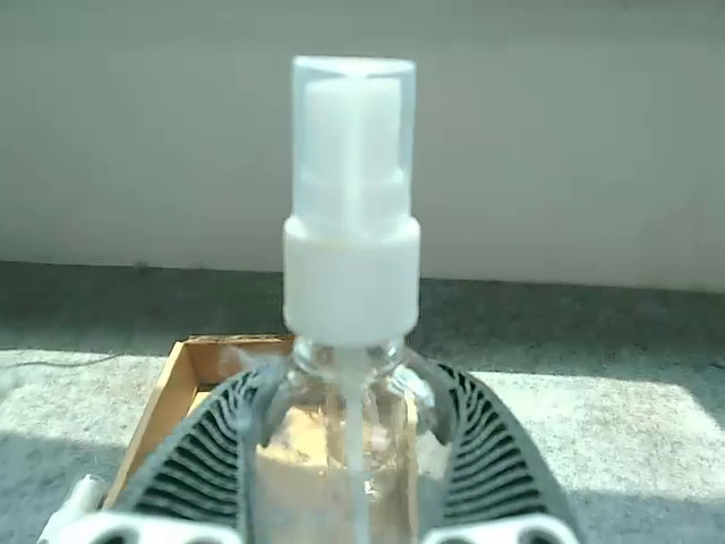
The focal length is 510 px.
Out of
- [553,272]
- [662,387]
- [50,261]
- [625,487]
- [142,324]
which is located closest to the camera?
[625,487]

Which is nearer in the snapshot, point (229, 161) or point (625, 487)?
point (625, 487)

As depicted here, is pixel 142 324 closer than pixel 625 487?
No

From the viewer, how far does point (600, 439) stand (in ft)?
1.080

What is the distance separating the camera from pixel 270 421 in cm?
10.0

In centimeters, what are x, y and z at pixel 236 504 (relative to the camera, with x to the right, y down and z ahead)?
(-2.3, 3.8, 8.4)

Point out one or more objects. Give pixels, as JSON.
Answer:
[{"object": "clear capped bottle", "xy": [341, 465]}]

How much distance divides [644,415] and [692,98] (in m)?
0.229

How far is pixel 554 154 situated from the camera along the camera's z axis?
0.402 meters

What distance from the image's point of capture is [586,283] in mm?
466

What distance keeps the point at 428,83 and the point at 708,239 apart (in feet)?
0.892

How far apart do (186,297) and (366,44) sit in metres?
0.260

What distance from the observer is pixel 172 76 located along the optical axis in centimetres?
39.1

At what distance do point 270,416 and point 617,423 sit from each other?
30.8cm

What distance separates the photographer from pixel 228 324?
423 millimetres

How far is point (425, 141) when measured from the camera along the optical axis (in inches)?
15.90

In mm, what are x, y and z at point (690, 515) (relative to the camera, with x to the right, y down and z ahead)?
(178, 137, 288)

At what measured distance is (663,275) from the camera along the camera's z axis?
0.455 metres
